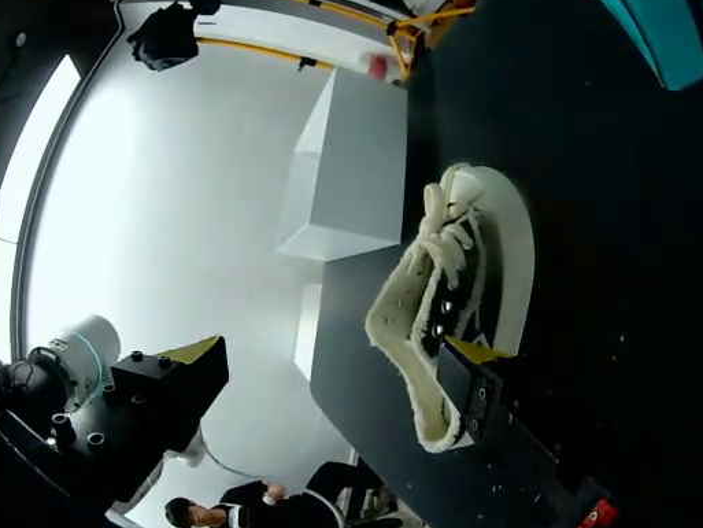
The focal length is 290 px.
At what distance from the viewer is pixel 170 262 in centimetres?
135.7

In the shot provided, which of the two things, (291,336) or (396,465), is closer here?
(396,465)

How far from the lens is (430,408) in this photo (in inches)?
9.73

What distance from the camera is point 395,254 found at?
17.21 inches

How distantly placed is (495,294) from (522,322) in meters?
0.041

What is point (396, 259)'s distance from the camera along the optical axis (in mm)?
432

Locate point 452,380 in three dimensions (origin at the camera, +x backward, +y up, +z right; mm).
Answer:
(-101, -45, 39)

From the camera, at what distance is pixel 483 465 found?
0.656 ft

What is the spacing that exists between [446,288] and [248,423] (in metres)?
1.708

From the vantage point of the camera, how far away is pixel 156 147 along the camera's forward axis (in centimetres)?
133.5

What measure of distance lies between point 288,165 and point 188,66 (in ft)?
3.530

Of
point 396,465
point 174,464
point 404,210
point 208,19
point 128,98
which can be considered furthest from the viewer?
point 208,19

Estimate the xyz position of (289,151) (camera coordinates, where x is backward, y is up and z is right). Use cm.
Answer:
(-163.2, 67.9, -37.1)

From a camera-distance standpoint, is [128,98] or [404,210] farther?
[128,98]

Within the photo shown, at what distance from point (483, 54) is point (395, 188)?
0.795 feet

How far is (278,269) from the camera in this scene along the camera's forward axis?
62.15 inches

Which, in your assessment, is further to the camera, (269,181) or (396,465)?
(269,181)

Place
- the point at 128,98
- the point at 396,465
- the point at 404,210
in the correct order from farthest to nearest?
the point at 128,98 → the point at 404,210 → the point at 396,465

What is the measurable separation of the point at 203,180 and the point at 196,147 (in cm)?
22.2

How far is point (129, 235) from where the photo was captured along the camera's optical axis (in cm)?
126.9

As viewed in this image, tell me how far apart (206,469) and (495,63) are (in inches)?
82.39

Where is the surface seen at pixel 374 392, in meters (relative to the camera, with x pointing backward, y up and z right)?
(-0.420, -0.201, 0.038)

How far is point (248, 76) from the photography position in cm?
154.9
